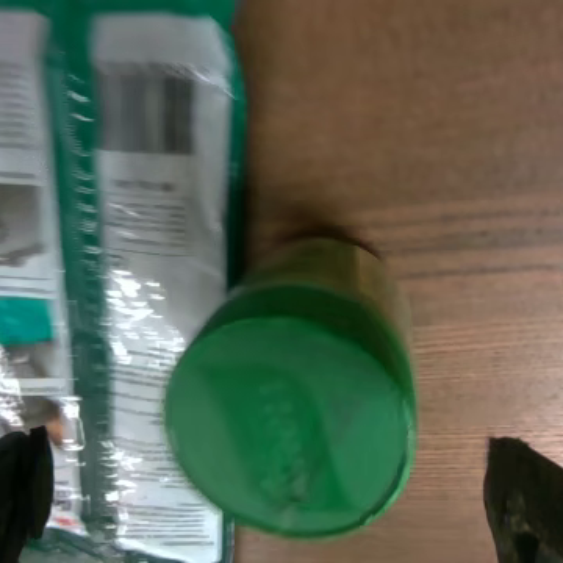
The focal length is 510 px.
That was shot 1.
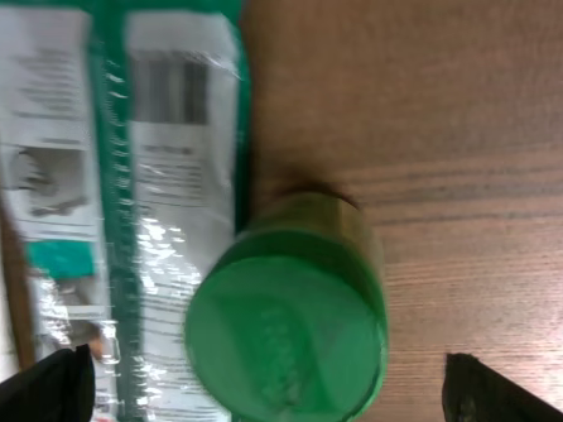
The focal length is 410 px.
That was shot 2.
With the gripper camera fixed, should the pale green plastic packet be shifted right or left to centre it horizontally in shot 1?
Right
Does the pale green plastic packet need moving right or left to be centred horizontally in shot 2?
Right
